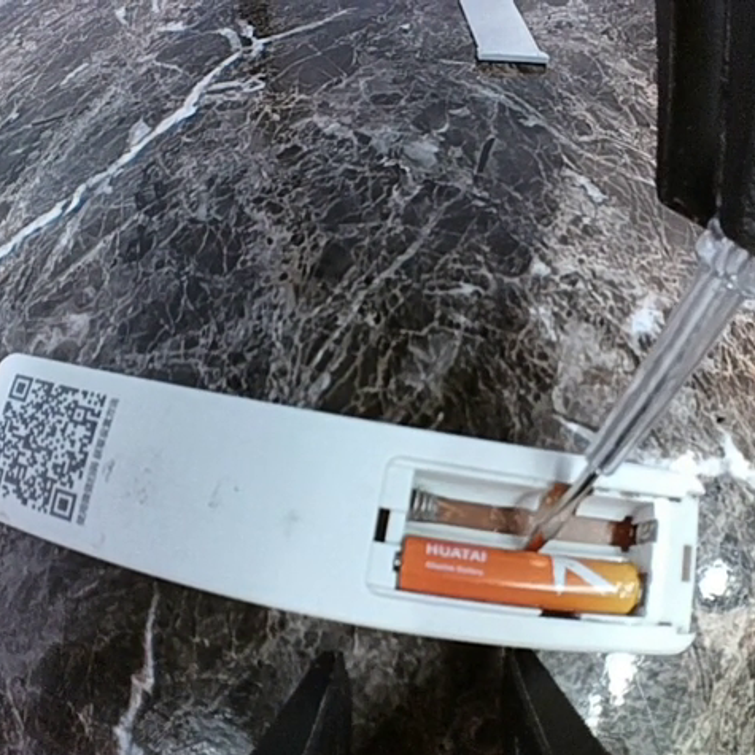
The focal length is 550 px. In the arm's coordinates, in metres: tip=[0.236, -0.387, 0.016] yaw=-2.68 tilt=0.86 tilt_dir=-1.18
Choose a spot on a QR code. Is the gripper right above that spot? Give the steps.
QR code: pixel (54, 425)
Spot straight below the gripper: (425, 669)
Error right in the picture ≈ -0.072 m
Error up in the picture ≈ 0.041 m
Picture right, in the arm's axes = (cos(yaw), sin(yaw)) = (cos(-2.68), sin(-2.68)) = (-0.895, -0.445)
Picture up, in the arm's axes = (-sin(yaw), cos(yaw)) = (0.445, -0.895)
Move = error right * picture right + error up * picture up = -0.072 * (-0.895, -0.445) + 0.041 * (0.445, -0.895) = (0.083, -0.005) m
Target = tip + move = (0.236, -0.387) + (0.083, -0.005) = (0.319, -0.392) m
Distance to move = sqrt(0.083^2 + (-0.005)^2) = 0.083 m
Lined up (within 0.02 m)? 0.083 >= 0.02, so no
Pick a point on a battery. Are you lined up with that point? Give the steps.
Battery: pixel (439, 568)
Spot straight below the gripper: (425, 669)
Error right in the picture ≈ 0.001 m
Error up in the picture ≈ 0.018 m
Picture right, in the arm's axes = (cos(yaw), sin(yaw)) = (cos(-2.68), sin(-2.68)) = (-0.895, -0.445)
Picture up, in the arm's axes = (-sin(yaw), cos(yaw)) = (0.445, -0.895)
Move = error right * picture right + error up * picture up = 0.001 * (-0.895, -0.445) + 0.018 * (0.445, -0.895) = (0.007, -0.017) m
Target = tip + move = (0.236, -0.387) + (0.007, -0.017) = (0.243, -0.404) m
Distance to move = sqrt(0.007^2 + (-0.017)^2) = 0.018 m
Lined up (within 0.02 m)? 0.018 < 0.02, so yes
